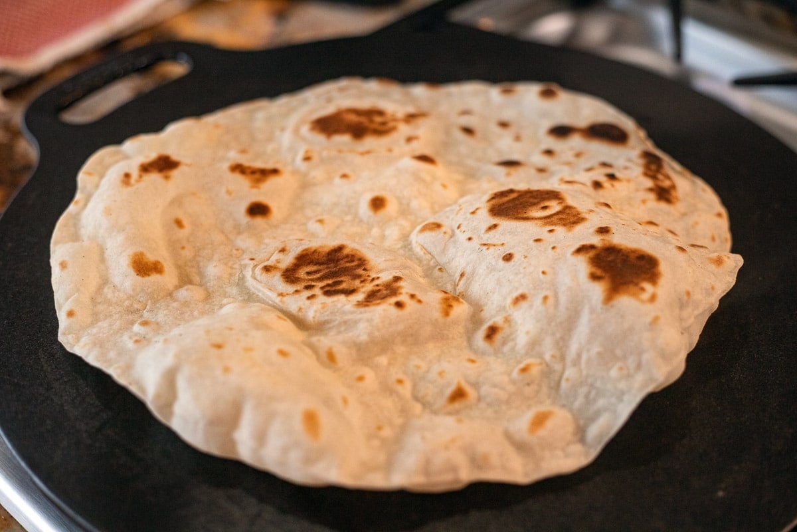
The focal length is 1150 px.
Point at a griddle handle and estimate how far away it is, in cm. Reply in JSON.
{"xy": [98, 80], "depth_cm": 51.0}
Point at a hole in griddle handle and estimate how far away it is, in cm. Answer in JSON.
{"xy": [122, 91], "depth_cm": 57.9}
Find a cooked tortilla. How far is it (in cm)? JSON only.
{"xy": [391, 279], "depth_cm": 39.0}
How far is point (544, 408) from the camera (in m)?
0.362
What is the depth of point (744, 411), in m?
0.377
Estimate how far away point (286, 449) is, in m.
0.346
